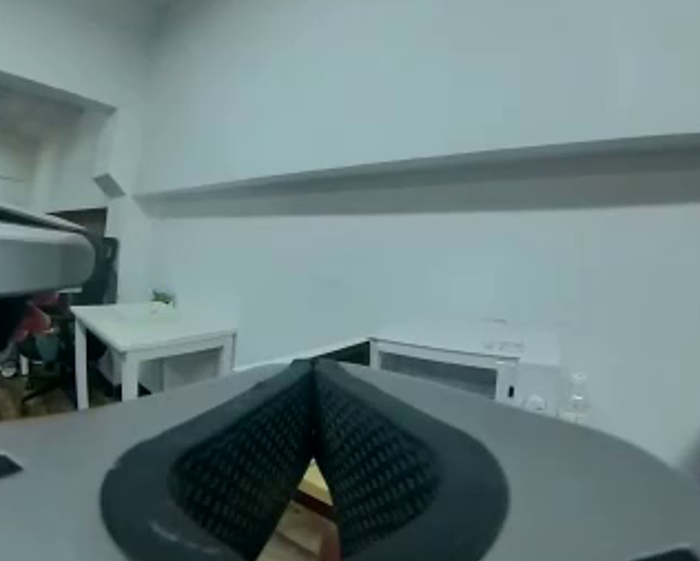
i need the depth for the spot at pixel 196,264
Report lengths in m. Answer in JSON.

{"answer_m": 1.808}

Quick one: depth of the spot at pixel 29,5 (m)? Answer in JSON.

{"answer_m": 1.029}

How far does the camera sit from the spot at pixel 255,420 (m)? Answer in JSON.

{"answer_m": 0.088}

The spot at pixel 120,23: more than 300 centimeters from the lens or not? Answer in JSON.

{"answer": false}

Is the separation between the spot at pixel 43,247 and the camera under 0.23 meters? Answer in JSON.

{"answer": true}

